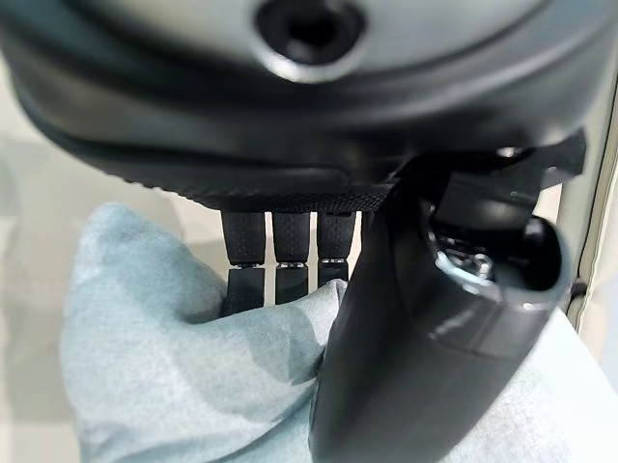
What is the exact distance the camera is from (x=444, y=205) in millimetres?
65

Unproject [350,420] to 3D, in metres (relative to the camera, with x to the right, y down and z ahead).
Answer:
(0.009, 0.057, 0.094)

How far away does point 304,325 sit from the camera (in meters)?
0.099

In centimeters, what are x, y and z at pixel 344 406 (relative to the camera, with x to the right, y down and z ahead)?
(0.7, 5.3, 9.5)

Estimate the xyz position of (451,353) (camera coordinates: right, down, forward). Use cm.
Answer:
(3.0, 2.6, 6.8)

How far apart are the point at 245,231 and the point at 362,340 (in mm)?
60

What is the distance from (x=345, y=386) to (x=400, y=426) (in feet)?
0.063

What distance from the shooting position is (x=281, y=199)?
0.091 meters

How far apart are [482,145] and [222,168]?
5.6 cm

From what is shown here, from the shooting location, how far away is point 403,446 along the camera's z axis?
90 mm

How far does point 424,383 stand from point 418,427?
20 millimetres

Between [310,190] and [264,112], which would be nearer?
[264,112]

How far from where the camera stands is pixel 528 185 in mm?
66

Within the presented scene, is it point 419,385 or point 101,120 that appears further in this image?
point 419,385

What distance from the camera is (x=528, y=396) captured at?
0.259ft

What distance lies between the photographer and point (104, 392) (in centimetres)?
9.1

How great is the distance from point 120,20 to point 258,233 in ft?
0.259

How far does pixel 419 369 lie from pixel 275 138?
65 mm

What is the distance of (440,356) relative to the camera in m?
0.069

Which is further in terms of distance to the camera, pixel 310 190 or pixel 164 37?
pixel 310 190

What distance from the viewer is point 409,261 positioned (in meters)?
0.068
